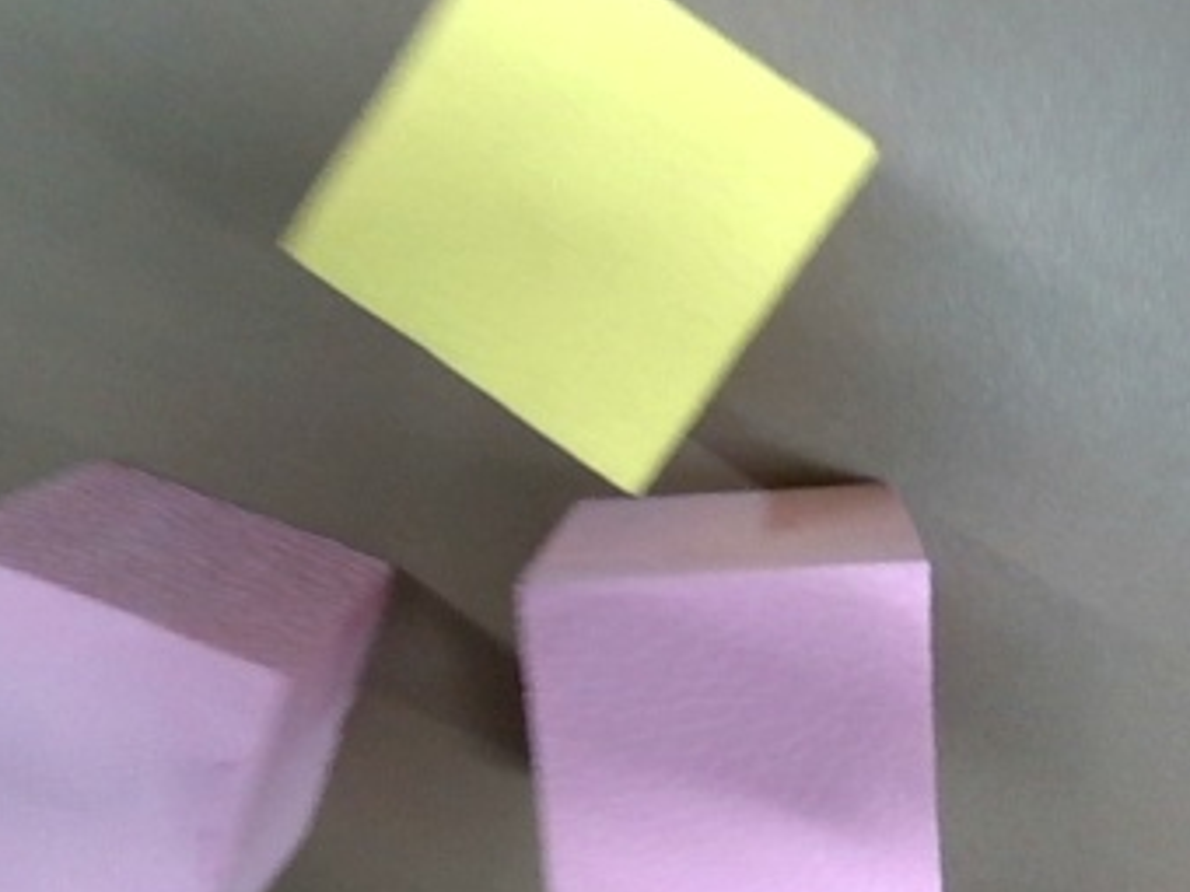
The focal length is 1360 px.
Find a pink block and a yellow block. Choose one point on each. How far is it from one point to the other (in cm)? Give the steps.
Pink block: pixel (120, 659), depth ≈ 20.9 cm
Yellow block: pixel (579, 194), depth ≈ 19.1 cm
Gap in the image plane ≈ 10.1 cm
Depth gap = 20.9 − 19.1 = 1.8 cm
Total distance = √(gap in the image plane² + depth gap²) = √(10.1² + 1.8²) = 10.3 cm
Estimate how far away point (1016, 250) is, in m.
0.247
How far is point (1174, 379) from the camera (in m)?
0.250
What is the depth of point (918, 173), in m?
0.245
